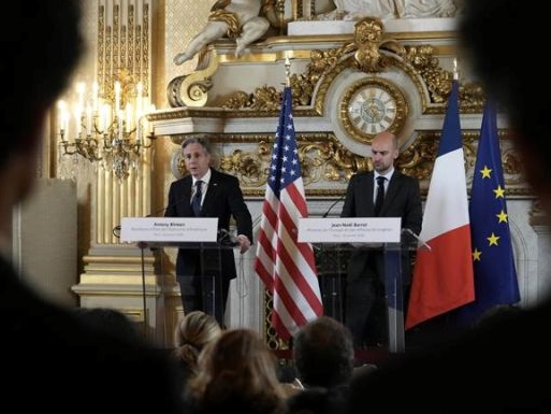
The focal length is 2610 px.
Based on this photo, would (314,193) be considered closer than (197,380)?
No

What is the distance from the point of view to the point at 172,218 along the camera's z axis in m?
12.8

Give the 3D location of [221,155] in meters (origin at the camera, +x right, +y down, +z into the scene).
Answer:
(-0.34, -0.33, 16.65)

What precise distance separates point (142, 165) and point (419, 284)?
332 cm

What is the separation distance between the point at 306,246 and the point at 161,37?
4.01 metres

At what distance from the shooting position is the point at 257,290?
54.5 feet

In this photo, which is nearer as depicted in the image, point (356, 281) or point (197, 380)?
point (197, 380)

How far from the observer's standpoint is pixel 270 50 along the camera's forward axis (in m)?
16.7

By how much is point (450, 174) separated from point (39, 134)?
1261 cm

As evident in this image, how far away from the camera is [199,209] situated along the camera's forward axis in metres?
14.2

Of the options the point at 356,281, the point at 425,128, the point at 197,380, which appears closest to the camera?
the point at 197,380

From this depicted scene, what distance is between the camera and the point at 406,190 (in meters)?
14.0

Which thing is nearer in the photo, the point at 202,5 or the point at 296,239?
the point at 296,239

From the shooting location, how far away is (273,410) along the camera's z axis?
530cm

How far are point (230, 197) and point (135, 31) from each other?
355cm

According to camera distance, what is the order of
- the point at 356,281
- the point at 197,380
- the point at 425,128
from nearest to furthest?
1. the point at 197,380
2. the point at 356,281
3. the point at 425,128

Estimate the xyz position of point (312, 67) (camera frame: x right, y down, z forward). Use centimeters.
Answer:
(23, -87, 1635)

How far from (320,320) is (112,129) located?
10635mm

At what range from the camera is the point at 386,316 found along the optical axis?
1352 centimetres

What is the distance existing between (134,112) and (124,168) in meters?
0.39

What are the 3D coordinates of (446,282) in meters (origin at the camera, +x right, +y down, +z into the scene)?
(0.94, 0.41, 14.34)

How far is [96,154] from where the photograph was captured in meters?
17.1

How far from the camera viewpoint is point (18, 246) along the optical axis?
17.0 meters
